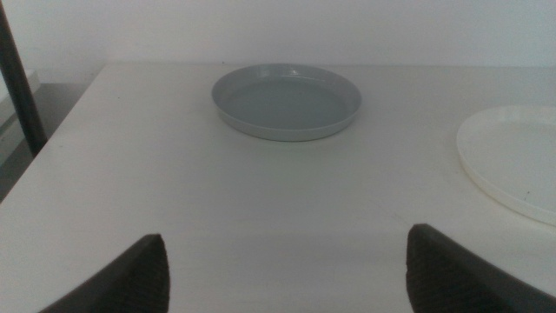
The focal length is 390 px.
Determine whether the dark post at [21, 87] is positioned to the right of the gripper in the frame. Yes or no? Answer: No
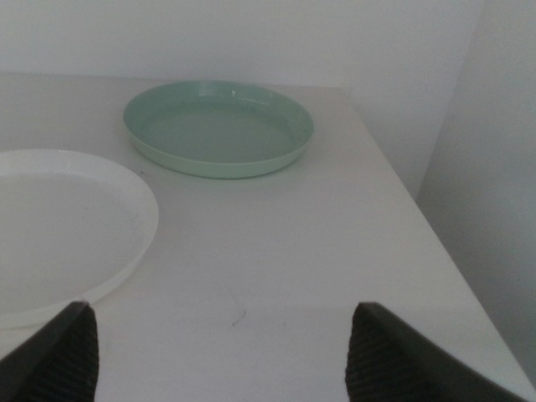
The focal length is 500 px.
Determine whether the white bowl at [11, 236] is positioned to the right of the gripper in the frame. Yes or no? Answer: No
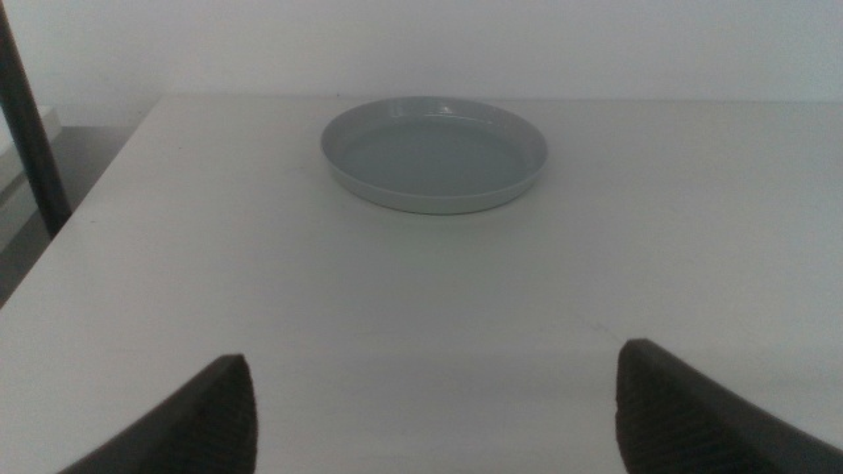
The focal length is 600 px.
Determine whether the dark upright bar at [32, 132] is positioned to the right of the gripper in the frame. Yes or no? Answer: No
